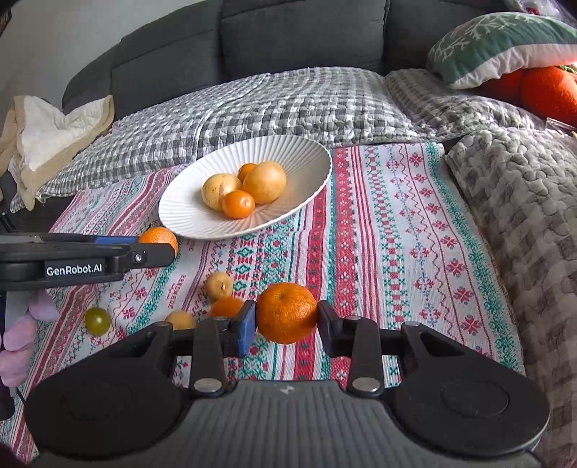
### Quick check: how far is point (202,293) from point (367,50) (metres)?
0.809

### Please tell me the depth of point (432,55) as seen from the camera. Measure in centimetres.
41.6

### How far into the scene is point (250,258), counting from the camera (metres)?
0.254

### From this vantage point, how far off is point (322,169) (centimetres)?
28.1

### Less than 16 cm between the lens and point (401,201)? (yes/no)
No

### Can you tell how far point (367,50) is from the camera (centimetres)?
62.8

